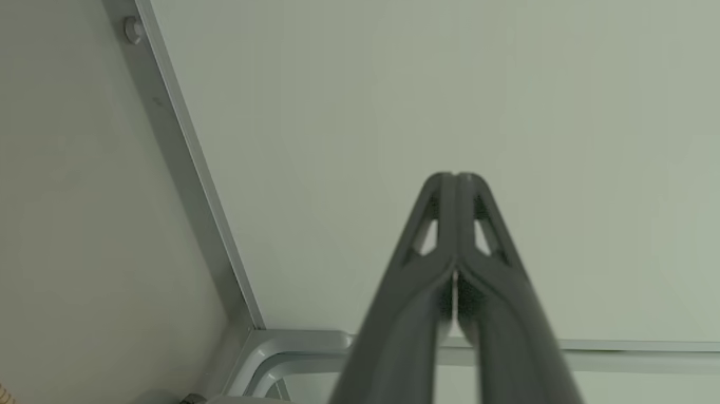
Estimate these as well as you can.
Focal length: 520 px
1. Along the viewing direction, how far away is the spot at pixel [574, 136]? Give it in inches. No need to be exact.
24 inches.
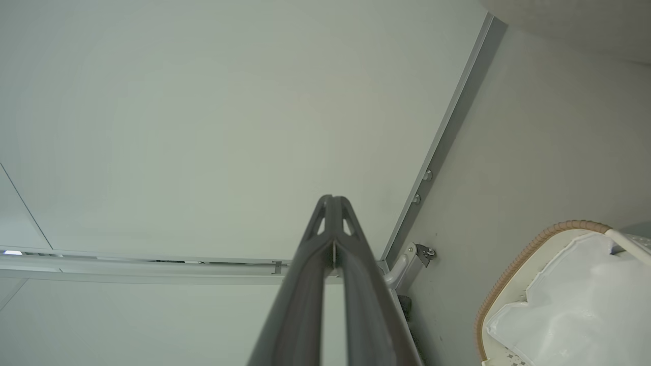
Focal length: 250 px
2. Along the viewing direction, how far away is the spot at pixel [384, 119]? Give it in inches. No need to be exact.
26 inches.
